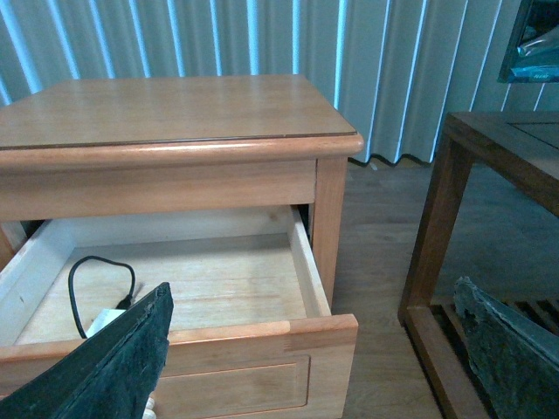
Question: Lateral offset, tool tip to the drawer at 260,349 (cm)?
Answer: left 2.4

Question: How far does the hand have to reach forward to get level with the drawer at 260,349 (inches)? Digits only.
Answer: 4.3

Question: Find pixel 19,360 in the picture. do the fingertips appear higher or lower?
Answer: higher

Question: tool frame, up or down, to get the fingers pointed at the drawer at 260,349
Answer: down

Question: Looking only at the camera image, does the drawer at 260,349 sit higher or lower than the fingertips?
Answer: lower

